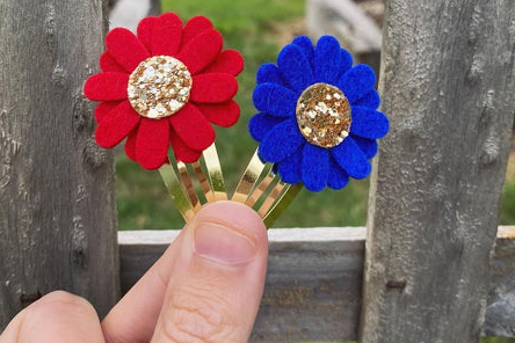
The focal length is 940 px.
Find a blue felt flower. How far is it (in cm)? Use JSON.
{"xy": [317, 115], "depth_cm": 23.2}
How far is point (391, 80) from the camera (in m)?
0.273
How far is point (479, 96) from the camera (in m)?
0.274
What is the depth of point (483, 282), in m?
0.297
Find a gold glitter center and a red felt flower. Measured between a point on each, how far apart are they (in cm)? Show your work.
Gold glitter center: at (324, 115), depth ≈ 23.2 cm
Red felt flower: at (165, 88), depth ≈ 22.9 cm
Offset across the image ≈ 4.0 cm
Depth offset = 23.2 − 22.9 = 0.3 cm
Total distance = √(offset across the image² + depth offset²) = √(4.0² + 0.3²) = 4.0 cm
